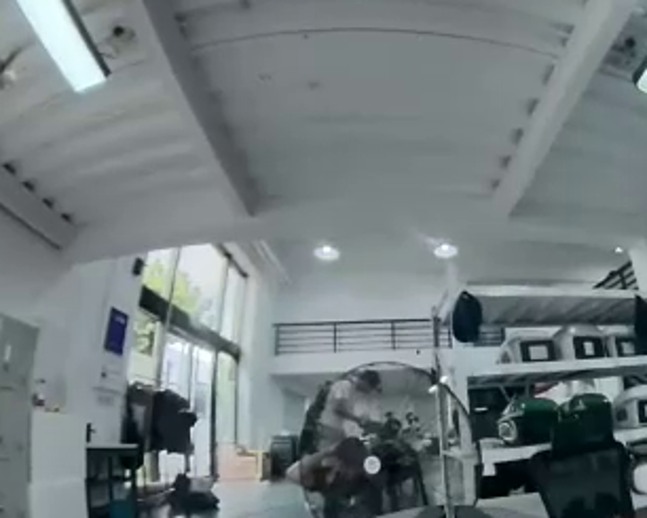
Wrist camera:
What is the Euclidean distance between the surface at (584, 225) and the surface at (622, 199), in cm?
about 44.9 cm
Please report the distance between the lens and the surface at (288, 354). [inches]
about 317.6 in
